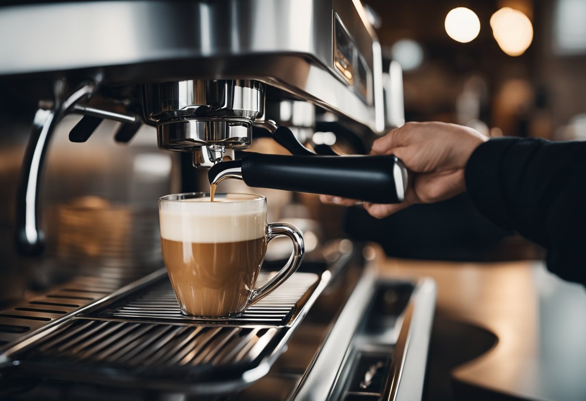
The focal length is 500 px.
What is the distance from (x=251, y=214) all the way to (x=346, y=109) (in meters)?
0.15

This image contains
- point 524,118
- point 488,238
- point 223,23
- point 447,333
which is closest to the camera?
point 223,23

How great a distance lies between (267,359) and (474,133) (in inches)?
13.3

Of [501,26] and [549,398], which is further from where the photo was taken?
[501,26]

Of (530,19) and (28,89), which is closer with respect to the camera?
(28,89)

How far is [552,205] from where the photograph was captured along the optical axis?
444 mm

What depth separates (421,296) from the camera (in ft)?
2.51

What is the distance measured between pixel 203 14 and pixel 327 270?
0.39 meters

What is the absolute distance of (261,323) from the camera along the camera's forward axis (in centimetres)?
40

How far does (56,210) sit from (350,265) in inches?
18.5

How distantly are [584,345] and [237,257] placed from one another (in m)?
0.55

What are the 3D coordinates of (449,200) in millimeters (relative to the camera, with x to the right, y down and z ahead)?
(473, -1, 1513)

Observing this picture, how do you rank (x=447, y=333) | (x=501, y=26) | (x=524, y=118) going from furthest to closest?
(x=524, y=118)
(x=501, y=26)
(x=447, y=333)

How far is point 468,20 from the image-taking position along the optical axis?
286cm

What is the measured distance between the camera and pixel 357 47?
20.8 inches

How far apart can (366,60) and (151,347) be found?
0.41 meters

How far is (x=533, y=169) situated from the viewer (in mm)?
458

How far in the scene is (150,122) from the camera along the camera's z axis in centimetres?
44

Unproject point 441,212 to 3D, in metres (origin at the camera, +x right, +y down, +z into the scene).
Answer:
(0.49, 0.04, 1.64)

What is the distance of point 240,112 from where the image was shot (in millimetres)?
376

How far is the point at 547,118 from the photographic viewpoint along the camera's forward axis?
436 centimetres

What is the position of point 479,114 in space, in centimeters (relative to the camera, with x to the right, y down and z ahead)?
(166, -76, 445)

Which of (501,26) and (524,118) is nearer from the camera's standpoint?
(501,26)
